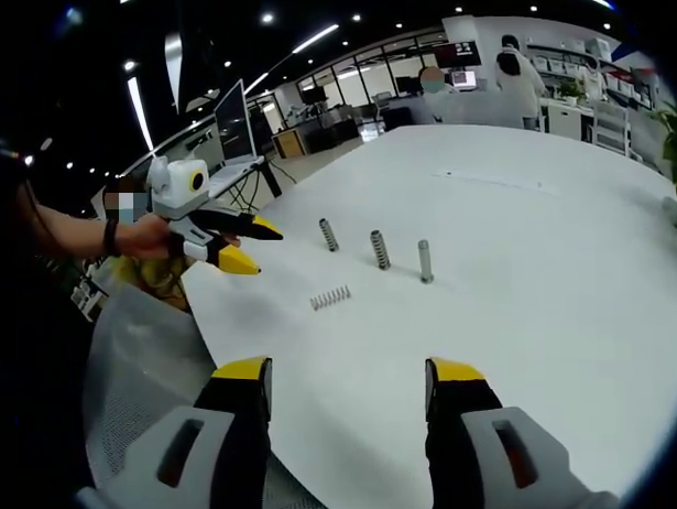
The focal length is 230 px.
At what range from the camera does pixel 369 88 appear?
4.80 m

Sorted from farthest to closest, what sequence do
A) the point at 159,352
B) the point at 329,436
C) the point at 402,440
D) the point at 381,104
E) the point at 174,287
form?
1. the point at 381,104
2. the point at 174,287
3. the point at 159,352
4. the point at 329,436
5. the point at 402,440

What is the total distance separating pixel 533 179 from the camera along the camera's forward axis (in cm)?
36.3

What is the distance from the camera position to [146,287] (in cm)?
76.5

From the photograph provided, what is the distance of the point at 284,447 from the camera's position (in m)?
0.17

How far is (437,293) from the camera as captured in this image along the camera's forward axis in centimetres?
25.6

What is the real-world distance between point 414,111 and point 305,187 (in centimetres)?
425.8

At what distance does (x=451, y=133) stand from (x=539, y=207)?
0.62 m

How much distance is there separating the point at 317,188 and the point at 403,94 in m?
5.17

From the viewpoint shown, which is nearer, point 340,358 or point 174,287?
point 340,358

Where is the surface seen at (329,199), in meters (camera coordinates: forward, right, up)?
(0.570, -0.022, 0.136)

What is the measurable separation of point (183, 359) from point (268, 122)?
248.43 inches

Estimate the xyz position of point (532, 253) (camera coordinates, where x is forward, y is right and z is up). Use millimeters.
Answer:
(237, 263, 3)

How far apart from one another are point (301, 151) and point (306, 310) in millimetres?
5182

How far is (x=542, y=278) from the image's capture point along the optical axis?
0.20 m

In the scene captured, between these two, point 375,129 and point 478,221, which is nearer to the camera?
point 478,221

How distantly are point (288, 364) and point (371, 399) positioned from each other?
4.25 inches

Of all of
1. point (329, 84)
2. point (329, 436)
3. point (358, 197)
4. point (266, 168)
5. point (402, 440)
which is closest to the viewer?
point (402, 440)

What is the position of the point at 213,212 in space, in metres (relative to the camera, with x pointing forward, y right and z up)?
(0.283, -0.171, 0.059)

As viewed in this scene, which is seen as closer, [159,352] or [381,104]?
[159,352]

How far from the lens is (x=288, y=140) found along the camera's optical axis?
15.736 feet

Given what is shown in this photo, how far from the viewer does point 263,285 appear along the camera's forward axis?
383 millimetres

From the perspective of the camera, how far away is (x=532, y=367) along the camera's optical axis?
143mm
